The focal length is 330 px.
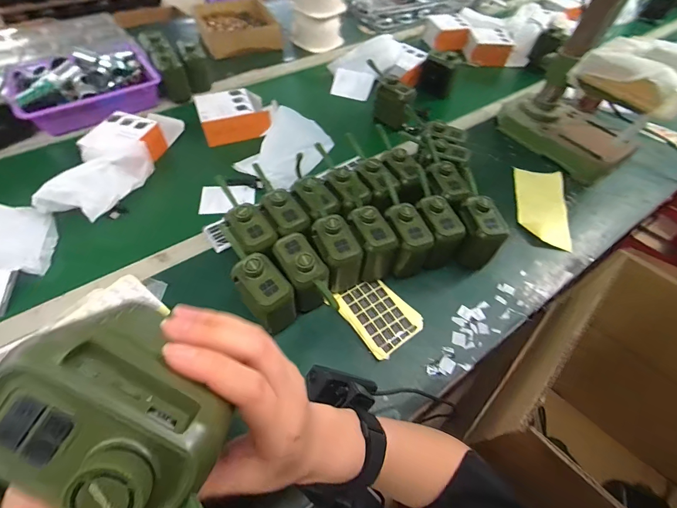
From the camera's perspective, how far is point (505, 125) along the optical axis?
2.632 feet

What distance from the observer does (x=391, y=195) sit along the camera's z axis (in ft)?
1.76

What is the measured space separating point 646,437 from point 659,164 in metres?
0.56

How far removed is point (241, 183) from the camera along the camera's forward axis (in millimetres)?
668

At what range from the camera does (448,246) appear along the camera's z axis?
531 millimetres

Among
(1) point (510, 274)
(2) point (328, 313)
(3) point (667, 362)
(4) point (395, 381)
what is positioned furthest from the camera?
(3) point (667, 362)

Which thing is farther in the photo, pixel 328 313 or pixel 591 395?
pixel 591 395

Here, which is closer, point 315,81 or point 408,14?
point 315,81

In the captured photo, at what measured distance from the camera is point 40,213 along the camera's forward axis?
0.57 m

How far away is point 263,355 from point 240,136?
0.68 meters

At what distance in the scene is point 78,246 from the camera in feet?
1.96

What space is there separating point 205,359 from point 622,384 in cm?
101.8

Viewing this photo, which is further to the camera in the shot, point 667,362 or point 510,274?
point 667,362

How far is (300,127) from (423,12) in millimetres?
812

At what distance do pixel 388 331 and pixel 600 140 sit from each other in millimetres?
651

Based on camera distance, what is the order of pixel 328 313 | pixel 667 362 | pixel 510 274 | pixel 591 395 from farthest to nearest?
pixel 591 395, pixel 667 362, pixel 510 274, pixel 328 313

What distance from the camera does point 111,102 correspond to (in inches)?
28.23

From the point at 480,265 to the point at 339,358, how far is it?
0.915ft

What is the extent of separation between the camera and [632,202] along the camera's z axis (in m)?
0.65

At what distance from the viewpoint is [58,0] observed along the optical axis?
1748mm

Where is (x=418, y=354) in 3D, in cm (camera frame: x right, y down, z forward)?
(11.6, 14.5, 48.1)

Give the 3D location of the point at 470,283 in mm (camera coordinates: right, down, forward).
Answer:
(219, 49, 548)

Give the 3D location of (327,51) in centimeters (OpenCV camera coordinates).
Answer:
(-3.3, -60.8, 99.8)
